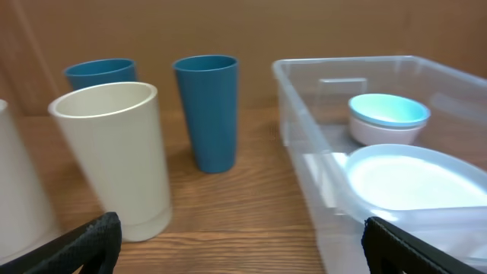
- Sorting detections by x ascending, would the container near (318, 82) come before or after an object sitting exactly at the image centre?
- After
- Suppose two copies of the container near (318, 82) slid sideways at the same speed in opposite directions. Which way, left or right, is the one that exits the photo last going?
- Left
